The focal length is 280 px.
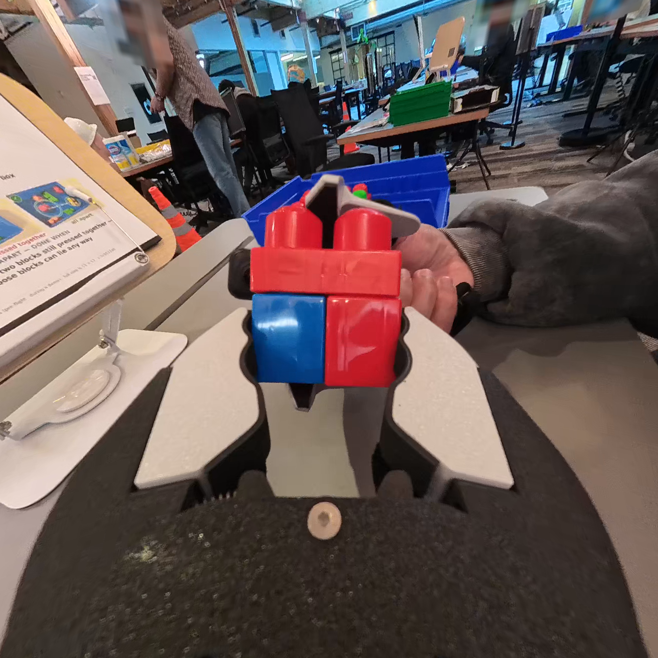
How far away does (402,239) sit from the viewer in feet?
0.674

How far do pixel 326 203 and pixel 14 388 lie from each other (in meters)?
0.535

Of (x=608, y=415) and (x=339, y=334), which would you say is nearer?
(x=339, y=334)

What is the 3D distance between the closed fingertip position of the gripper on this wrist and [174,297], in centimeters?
45.2

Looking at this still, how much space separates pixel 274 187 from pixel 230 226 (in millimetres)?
3525

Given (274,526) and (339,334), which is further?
(339,334)

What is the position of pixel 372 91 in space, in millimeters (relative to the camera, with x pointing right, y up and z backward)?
(640, 3482, -4045)

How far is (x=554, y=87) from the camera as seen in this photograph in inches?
167.33

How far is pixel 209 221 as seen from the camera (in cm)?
328.4

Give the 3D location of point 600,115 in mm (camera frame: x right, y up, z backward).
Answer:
(3101, 2439, -3156)

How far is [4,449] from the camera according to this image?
0.982 ft

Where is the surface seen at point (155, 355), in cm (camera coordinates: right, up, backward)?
(-23.4, -3.6, -37.2)

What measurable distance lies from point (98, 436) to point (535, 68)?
6.975 m

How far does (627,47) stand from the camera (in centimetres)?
234.9

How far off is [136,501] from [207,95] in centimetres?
269.3

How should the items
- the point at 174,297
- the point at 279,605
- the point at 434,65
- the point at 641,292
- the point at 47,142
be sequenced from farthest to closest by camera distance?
the point at 434,65
the point at 174,297
the point at 47,142
the point at 641,292
the point at 279,605

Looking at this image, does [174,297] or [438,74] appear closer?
[174,297]

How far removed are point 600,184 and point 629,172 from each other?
1.9cm

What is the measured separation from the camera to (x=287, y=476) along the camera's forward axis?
219 mm

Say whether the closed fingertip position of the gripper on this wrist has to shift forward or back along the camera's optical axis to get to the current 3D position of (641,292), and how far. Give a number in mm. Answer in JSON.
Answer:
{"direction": "forward", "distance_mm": 95}

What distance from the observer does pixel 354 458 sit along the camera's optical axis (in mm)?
220

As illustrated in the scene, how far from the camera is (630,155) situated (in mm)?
2188

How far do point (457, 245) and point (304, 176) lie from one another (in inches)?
86.29

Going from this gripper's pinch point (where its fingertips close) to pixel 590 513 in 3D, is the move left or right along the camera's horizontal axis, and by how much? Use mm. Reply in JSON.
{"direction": "right", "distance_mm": 52}

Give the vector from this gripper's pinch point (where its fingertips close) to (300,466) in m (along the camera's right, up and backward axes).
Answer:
(-0.022, -0.121, -0.080)

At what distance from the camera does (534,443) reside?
6.6 cm

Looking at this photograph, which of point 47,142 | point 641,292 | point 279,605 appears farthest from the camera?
point 47,142
